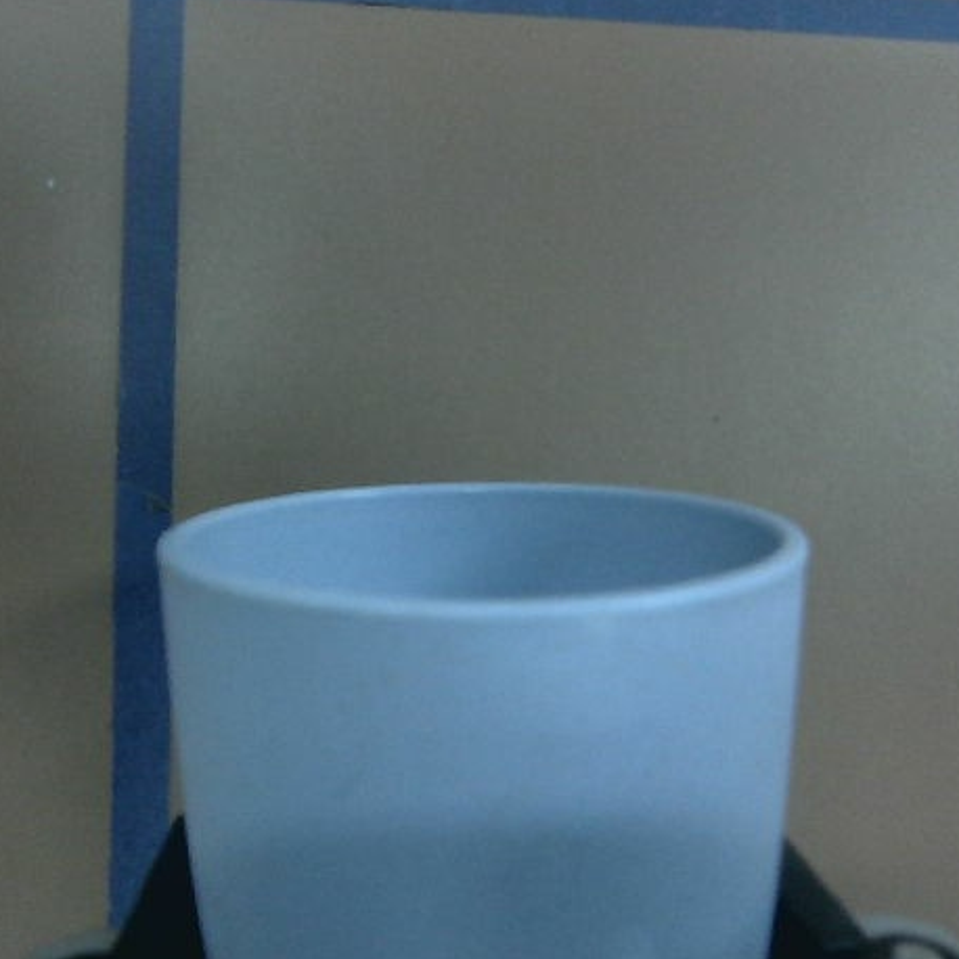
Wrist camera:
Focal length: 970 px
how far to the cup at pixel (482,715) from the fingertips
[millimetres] 75mm
